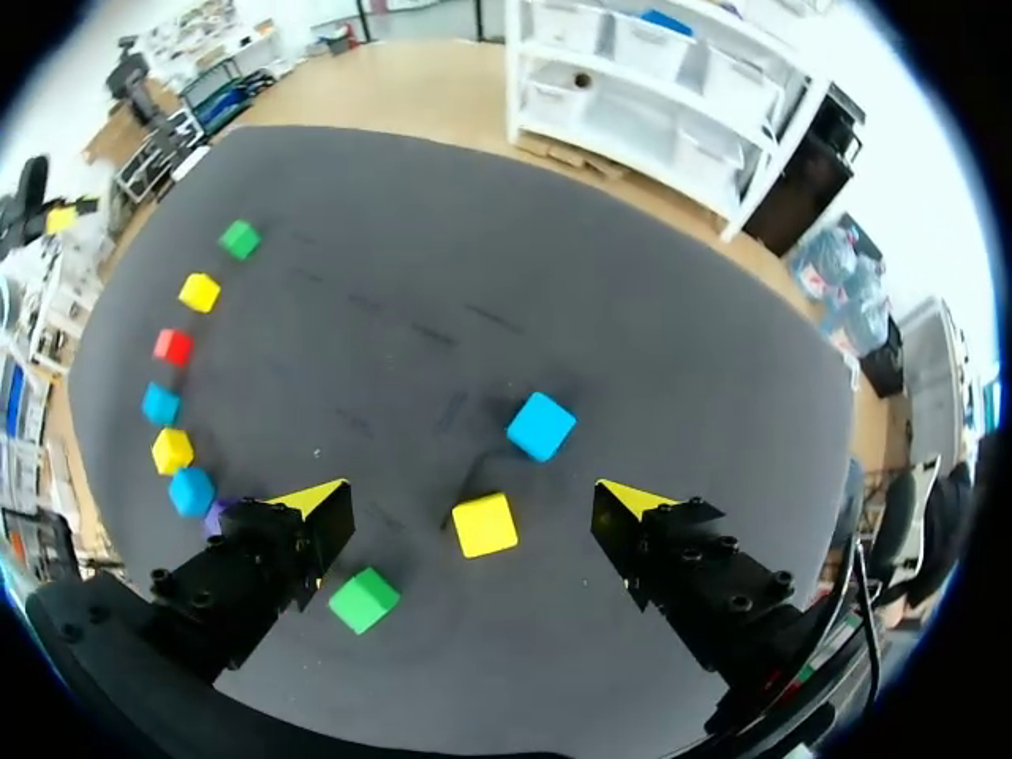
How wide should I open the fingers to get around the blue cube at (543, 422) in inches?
around 1.2 in
